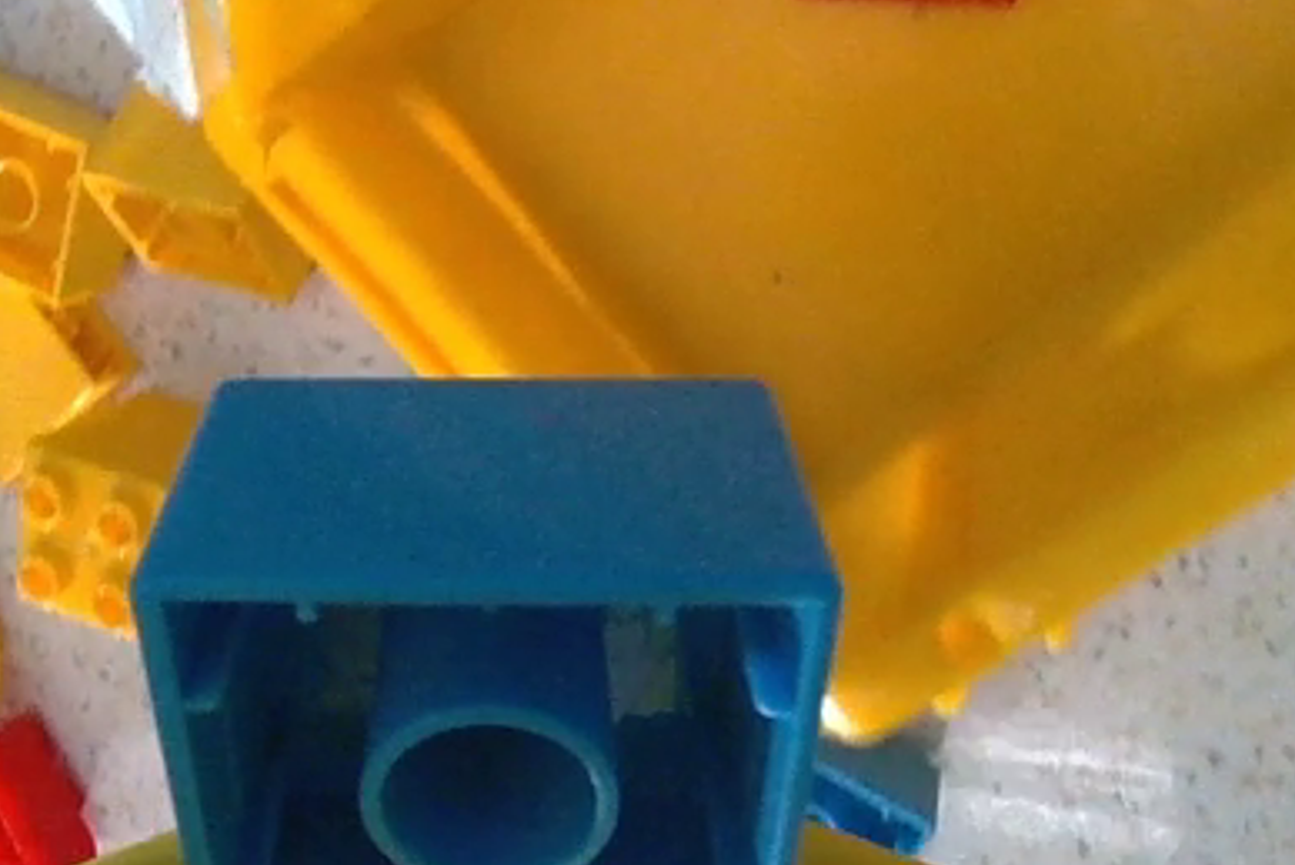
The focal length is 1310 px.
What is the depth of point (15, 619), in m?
0.300
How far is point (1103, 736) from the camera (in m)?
0.215
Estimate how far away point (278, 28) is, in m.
0.170
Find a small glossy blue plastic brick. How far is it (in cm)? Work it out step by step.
Pixel: (488, 639)
Endpoints: (171, 784), (809, 784)
Span in the image = 809 - 171 = 638 px
Physical span: about 3.0 cm
Depth = focal length * physical span / span in the image = 1310 * 3.0 / 638 = 6.2 cm
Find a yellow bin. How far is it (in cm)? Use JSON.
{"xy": [1076, 262], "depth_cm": 19.4}
